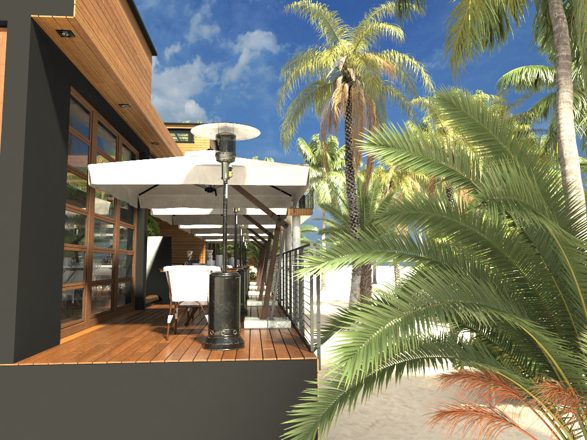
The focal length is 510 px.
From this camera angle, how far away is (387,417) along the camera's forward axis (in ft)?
29.0

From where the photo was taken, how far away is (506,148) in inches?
189

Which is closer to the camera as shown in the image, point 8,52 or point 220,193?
point 8,52

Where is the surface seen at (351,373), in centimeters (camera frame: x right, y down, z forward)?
(34, 94, 294)

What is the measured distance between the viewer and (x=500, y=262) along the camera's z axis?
15.9 feet

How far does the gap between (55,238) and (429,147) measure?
3664 mm

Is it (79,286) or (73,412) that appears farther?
(79,286)

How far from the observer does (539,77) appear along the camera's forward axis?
27.1 m

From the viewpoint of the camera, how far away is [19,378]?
416 centimetres

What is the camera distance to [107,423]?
417 centimetres

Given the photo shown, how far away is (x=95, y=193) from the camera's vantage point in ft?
22.3

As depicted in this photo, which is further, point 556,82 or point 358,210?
point 358,210

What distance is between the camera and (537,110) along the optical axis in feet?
88.3

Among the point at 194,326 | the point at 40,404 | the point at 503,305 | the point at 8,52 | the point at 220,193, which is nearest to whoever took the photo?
the point at 503,305

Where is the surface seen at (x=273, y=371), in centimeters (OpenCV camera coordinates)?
(-17, 137, 432)

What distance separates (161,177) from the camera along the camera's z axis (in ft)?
18.1

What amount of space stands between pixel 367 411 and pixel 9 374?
6775mm

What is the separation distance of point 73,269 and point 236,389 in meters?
2.81

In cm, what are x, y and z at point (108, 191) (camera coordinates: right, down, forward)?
(-227, -23, 625)

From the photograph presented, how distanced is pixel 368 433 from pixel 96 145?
231 inches

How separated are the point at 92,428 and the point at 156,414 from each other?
52cm

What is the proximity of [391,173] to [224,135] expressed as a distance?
25618 mm

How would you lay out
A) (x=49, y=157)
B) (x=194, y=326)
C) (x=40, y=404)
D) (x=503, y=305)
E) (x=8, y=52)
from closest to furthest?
(x=503, y=305) → (x=40, y=404) → (x=8, y=52) → (x=49, y=157) → (x=194, y=326)
